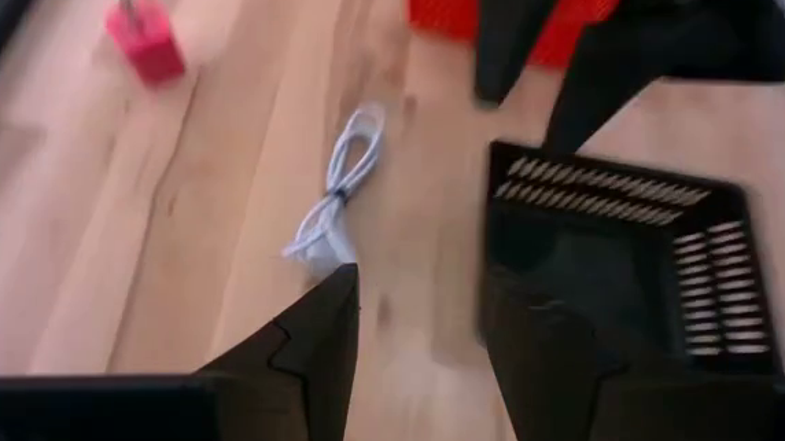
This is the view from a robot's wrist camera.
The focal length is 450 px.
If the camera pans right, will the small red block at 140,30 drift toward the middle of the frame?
no

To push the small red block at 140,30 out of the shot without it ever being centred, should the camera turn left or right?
right

